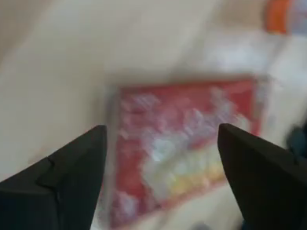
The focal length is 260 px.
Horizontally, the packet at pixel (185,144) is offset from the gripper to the right.
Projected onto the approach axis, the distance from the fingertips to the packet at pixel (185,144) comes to 7.1 cm.
